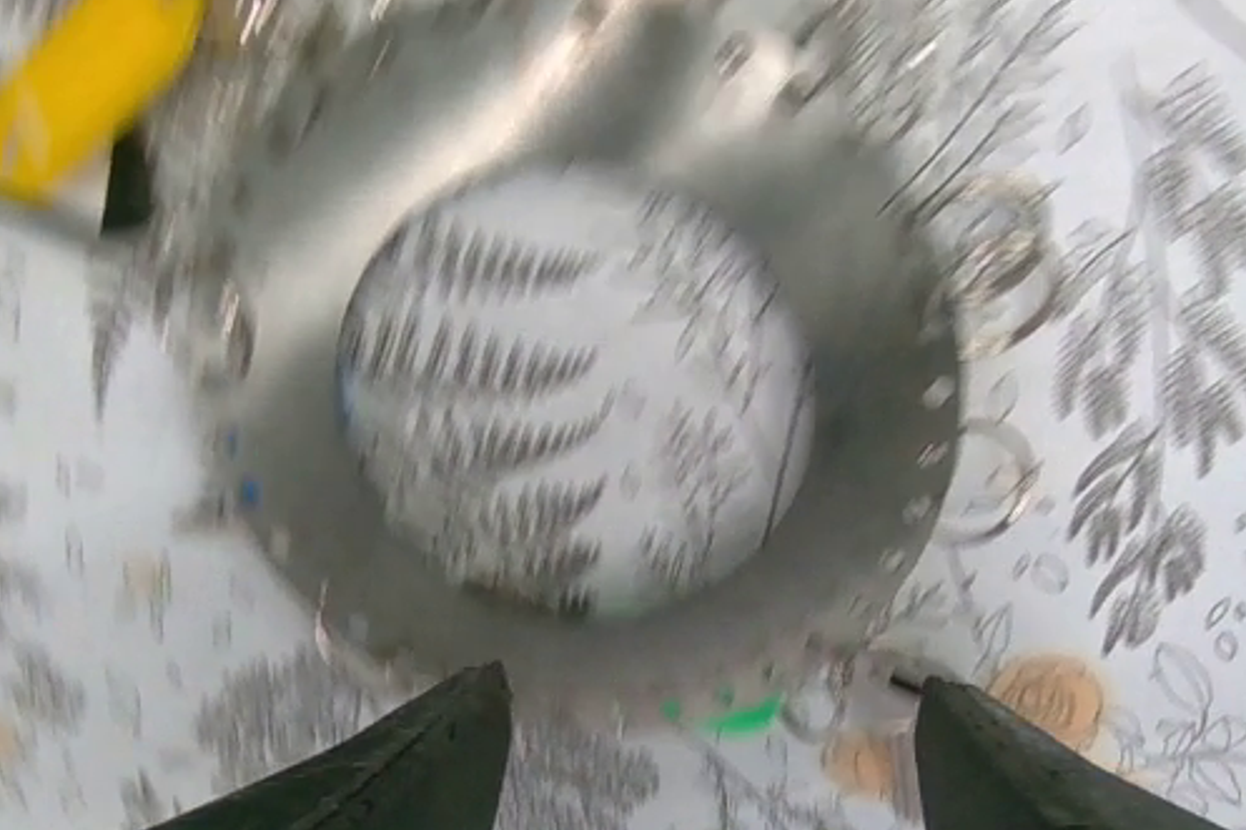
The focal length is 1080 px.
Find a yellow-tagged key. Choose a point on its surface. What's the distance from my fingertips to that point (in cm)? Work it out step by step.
Where the fingertips would meet: pixel (703, 709), depth ≈ 14.9 cm
Yellow-tagged key: pixel (106, 61), depth ≈ 16.3 cm
Ahead = object depth - fingertip depth = 16.3 - 14.9 = 1.4 cm
Right of the fingertips ≈ -9.1 cm
Down from the fingertips ≈ -9.7 cm
Straight-line distance = √(ahead² + right² + down²) = √(1.4² + (-9.1)² + (-9.7)²) = 13.4 cm
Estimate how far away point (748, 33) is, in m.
0.17
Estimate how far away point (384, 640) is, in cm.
22.1
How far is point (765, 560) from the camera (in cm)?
21.3
